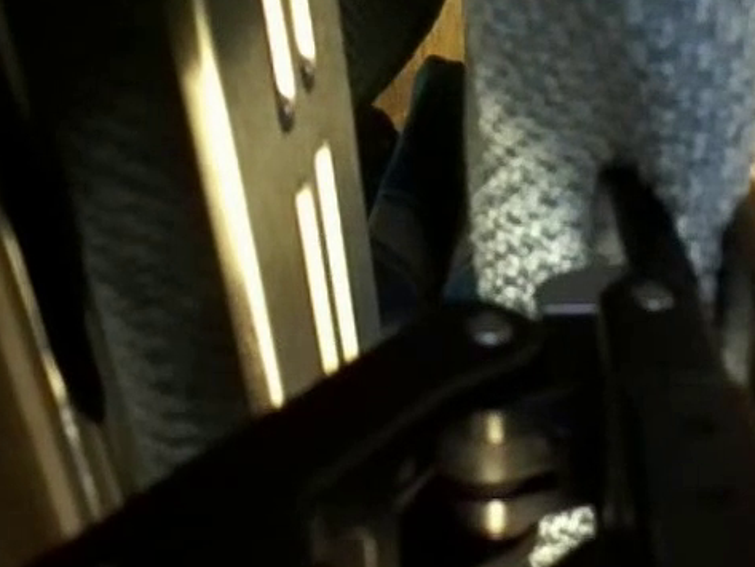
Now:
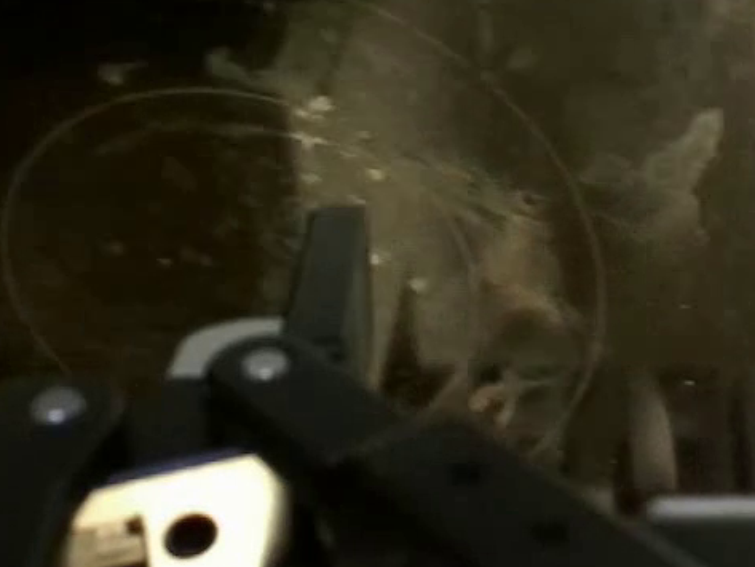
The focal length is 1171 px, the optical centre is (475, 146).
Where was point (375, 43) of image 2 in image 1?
out of view
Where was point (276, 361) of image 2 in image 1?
on the gripper
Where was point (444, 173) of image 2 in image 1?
out of view
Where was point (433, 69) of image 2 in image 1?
out of view
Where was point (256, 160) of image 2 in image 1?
out of view
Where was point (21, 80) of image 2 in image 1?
out of view
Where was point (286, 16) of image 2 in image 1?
out of view
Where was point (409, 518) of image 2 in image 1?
on the gripper
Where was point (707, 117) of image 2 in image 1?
out of view
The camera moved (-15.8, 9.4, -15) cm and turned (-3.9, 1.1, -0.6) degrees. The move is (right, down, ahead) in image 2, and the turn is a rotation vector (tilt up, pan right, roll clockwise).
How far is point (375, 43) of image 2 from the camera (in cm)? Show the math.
Same point in image 1: out of view, so can't triangulate
Depth by eye ≈ 31.6 cm
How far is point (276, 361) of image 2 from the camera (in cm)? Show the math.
Same point in image 1: it moves with the camera, so can't triangulate
Depth by eye ≈ 11.7 cm
